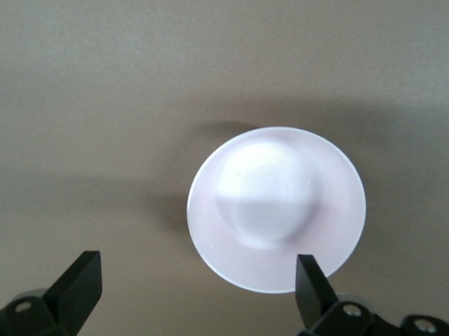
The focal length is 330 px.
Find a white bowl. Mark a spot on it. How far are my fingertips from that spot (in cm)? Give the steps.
Where the fingertips would meet: pixel (199, 273), depth ≈ 16.4 cm
White bowl: pixel (277, 195), depth ≈ 26.2 cm
Ahead = object depth - fingertip depth = 26.2 - 16.4 = 9.8 cm
Right of the fingertips ≈ 5.6 cm
Down from the fingertips ≈ -2.5 cm
Straight-line distance = √(ahead² + right² + down²) = √(9.8² + 5.6² + (-2.5)²) = 11.6 cm
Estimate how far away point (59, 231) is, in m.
0.275
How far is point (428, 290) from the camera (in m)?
0.278
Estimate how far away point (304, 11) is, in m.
0.238
